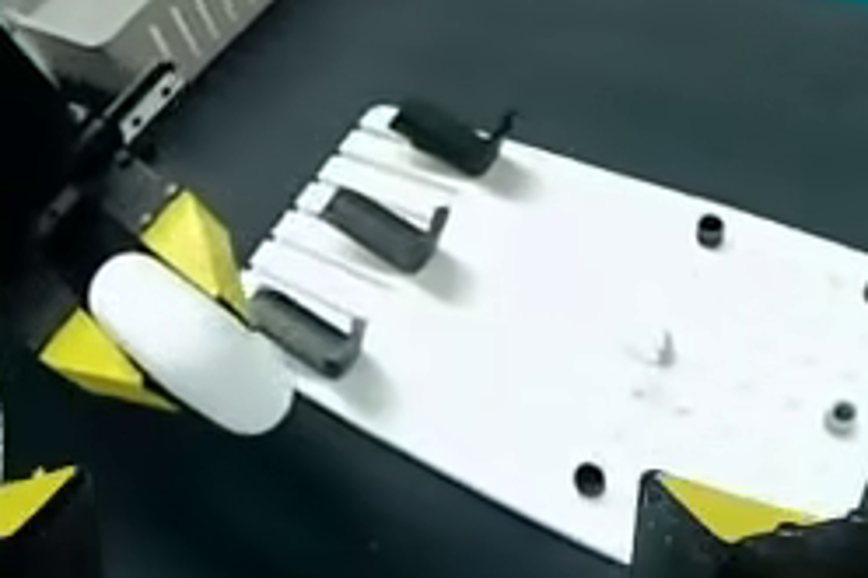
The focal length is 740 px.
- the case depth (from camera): 16.1 cm
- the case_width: 2.4 cm
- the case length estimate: 5.8 cm
